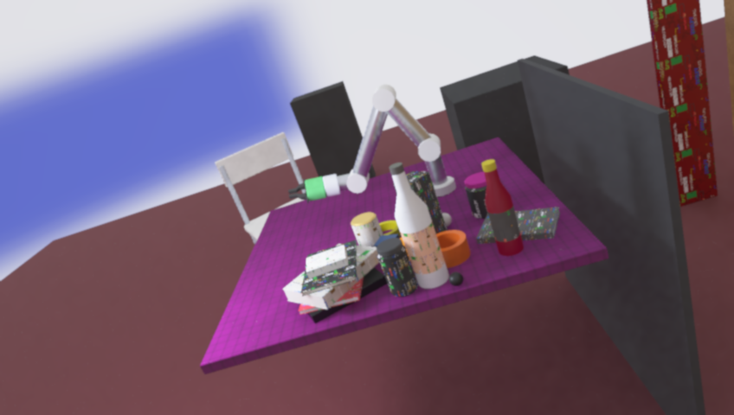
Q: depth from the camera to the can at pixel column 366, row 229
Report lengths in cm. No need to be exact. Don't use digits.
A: One hundred forty-one centimetres
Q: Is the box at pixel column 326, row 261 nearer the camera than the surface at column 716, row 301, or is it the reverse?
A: The box at pixel column 326, row 261
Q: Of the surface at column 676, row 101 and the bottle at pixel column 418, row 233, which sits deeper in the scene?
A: The surface at column 676, row 101
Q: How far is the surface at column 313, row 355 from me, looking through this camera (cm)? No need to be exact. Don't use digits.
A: Two hundred thirty-seven centimetres
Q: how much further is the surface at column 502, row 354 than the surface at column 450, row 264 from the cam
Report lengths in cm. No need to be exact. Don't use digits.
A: Seventy-one centimetres
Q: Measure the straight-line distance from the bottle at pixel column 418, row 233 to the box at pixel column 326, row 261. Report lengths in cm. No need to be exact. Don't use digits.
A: Twenty-six centimetres
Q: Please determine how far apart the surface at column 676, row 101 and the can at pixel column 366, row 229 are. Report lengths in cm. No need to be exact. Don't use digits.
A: One hundred seventy-one centimetres
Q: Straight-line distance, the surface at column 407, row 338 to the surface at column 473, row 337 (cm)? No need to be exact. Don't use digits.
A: Thirty centimetres
